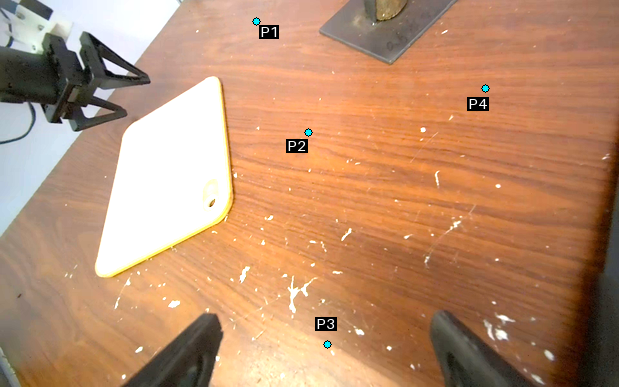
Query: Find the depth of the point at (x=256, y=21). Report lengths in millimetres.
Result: 420 mm.
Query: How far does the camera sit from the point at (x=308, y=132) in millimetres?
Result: 262 mm.
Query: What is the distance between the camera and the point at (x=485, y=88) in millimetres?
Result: 215 mm.
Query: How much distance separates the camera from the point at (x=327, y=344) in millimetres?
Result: 165 mm.
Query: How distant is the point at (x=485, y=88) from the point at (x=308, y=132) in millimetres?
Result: 185 mm.
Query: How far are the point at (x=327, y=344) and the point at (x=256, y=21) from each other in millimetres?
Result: 506 mm.
